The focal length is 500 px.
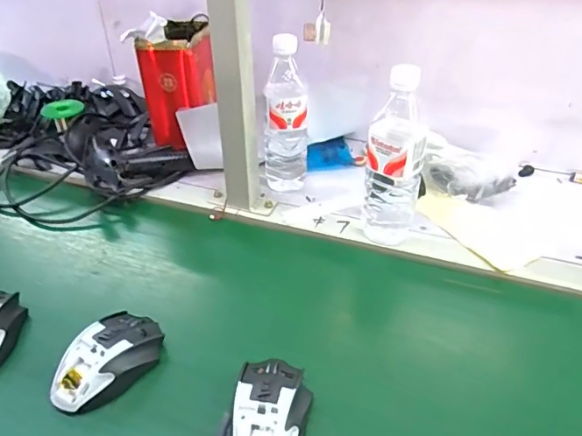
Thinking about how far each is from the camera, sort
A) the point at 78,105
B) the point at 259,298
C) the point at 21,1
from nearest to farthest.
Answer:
the point at 259,298, the point at 78,105, the point at 21,1

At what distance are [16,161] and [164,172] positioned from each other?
0.815 ft

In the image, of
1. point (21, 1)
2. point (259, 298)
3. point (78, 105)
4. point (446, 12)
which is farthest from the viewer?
point (21, 1)

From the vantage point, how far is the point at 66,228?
69.7 cm

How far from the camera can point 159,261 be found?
644 millimetres

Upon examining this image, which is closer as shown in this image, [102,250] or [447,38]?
[102,250]

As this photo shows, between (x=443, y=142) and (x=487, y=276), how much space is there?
0.920ft

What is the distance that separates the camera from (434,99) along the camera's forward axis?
81.4 centimetres

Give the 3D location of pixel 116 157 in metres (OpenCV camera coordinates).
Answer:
(-0.273, -0.095, 0.772)

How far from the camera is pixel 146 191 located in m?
0.757

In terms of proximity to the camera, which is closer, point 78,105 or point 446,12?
point 446,12

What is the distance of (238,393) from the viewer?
1.440 feet

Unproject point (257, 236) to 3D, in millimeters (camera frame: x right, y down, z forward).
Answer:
(-47, 26, 683)

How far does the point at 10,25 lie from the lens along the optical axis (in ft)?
4.824

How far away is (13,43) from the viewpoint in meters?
1.508

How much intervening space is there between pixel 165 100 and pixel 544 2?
1.901ft

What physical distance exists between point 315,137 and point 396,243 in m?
0.274

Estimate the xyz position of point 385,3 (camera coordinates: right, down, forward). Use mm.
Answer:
(143, -326, 752)

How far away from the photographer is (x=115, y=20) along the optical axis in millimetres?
937

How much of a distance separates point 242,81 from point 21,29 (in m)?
1.220

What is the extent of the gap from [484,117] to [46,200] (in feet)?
2.284

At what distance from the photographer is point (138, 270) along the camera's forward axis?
24.64 inches

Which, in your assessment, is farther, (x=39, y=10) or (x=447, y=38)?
(x=39, y=10)
